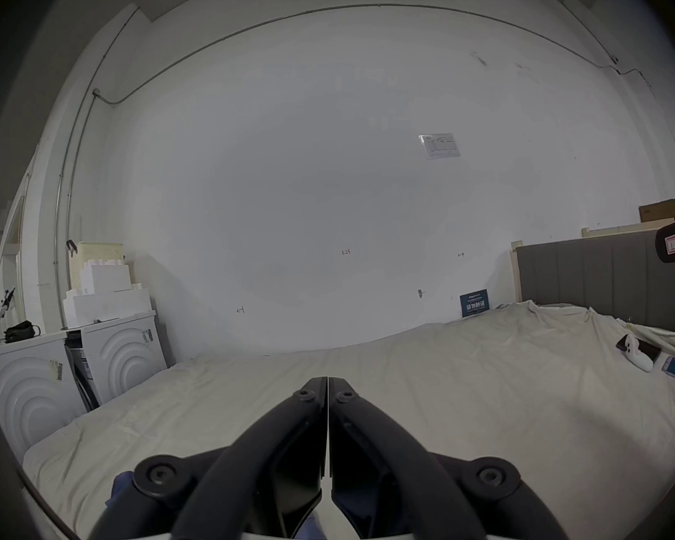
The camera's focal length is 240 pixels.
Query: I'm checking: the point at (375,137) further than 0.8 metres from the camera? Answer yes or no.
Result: yes
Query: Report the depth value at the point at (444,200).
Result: 1.15 metres
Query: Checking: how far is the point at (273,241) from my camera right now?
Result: 1.22 metres
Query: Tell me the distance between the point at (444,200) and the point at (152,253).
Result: 1.86 metres
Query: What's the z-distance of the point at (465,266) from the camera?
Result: 1.15 metres
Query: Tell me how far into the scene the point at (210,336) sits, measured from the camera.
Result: 1.24 metres
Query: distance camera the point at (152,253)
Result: 1.28 metres
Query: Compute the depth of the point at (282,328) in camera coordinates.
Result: 1.21 metres
